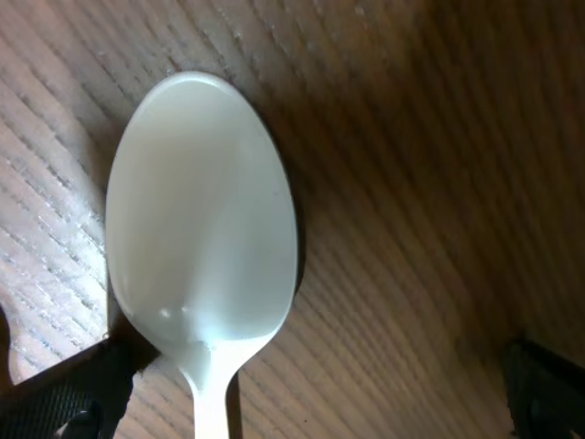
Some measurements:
### is the white utensil located at (201, 231) left of the jaws
Format: JSON
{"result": true}

### The white utensil located at (201, 231): how far above or below the gripper axis, as the wrist camera sees it? Give it in cm. Format: JSON Count up as positive.
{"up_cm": 3.5}

